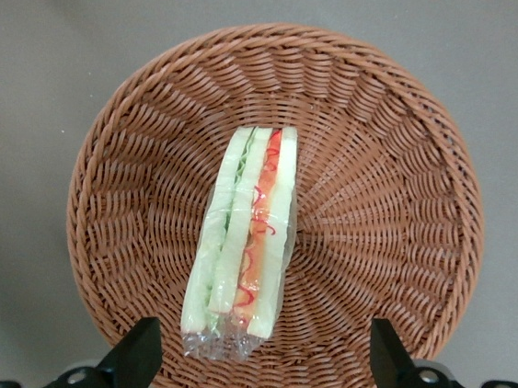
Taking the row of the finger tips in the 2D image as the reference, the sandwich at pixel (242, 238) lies above it.
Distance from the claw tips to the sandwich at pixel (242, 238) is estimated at 2.3 in.
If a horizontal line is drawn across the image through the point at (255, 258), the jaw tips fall below it.
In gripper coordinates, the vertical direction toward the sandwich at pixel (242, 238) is up.
